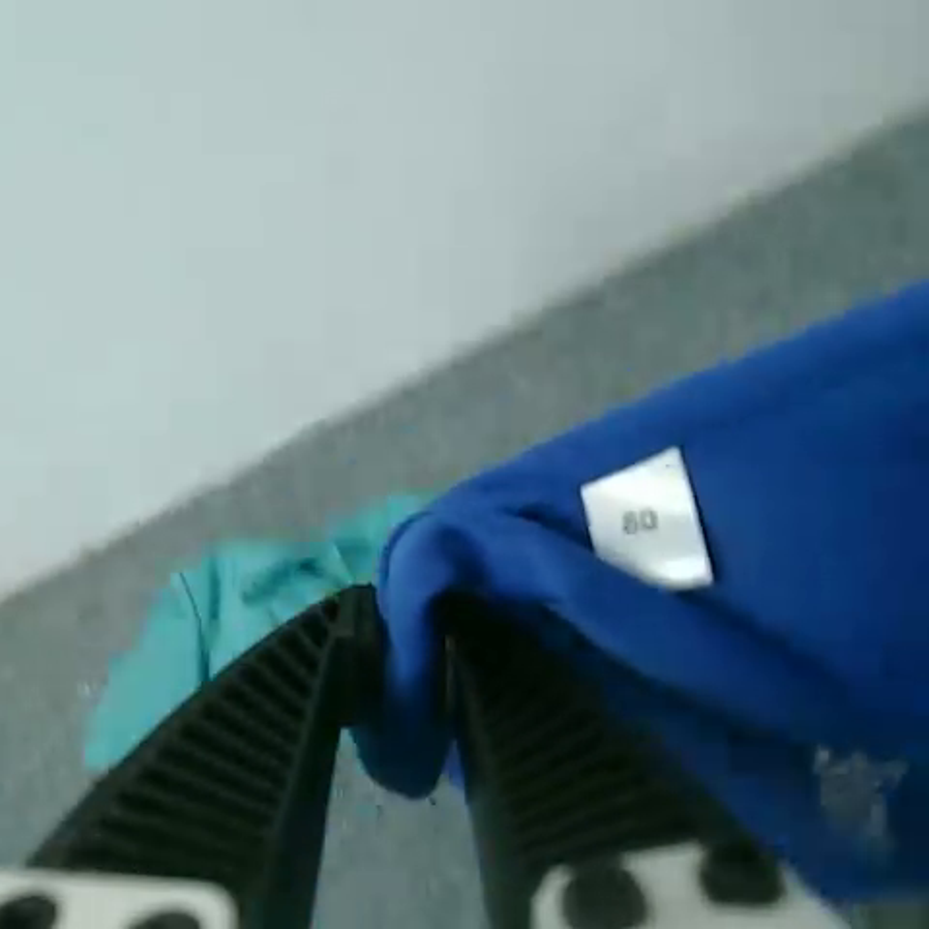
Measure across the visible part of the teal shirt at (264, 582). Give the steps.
Physical size ~ 21.5 cm
Edge pixels: (91, 706), (388, 495)
Apparent size = sqrt((388 - 91)**2 + (706 - 495)**2) = 364 px
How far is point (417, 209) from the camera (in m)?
0.511
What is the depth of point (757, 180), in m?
0.558
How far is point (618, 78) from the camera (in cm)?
49.0
